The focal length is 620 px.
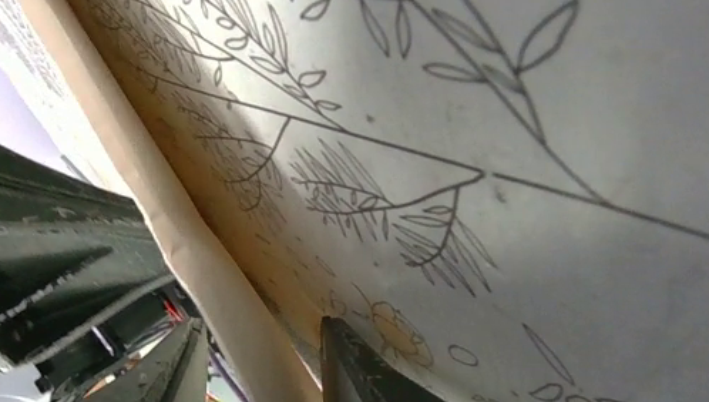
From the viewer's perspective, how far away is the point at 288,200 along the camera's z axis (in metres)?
0.124

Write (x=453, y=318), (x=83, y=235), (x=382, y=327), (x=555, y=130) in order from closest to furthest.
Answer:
(x=555, y=130) < (x=453, y=318) < (x=382, y=327) < (x=83, y=235)

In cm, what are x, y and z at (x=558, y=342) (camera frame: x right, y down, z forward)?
(2.4, 1.7, 7.6)

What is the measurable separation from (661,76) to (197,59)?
0.087 meters

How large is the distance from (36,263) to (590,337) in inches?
6.90

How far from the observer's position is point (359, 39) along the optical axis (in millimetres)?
69

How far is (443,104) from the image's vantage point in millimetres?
65

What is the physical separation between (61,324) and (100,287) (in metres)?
0.019

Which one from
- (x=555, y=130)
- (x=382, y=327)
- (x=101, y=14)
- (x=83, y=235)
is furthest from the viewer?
(x=83, y=235)

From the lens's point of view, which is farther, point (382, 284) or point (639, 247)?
point (382, 284)

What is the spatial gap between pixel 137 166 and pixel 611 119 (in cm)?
12.3

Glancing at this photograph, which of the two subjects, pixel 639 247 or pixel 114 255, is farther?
pixel 114 255

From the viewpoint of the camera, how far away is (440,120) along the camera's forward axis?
2.64 inches

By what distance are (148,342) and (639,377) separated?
0.533 m

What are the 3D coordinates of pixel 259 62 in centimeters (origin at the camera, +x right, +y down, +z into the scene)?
(-1.4, -2.1, 9.3)

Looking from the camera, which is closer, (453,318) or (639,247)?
(639,247)

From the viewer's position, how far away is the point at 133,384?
9.2cm

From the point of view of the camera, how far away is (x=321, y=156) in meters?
0.097

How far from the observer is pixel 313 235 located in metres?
0.125

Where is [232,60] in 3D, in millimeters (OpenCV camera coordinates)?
(-20, -23, 101)

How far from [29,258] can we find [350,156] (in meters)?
0.145

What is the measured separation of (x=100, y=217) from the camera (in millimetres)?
188

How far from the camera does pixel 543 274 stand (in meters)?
0.070
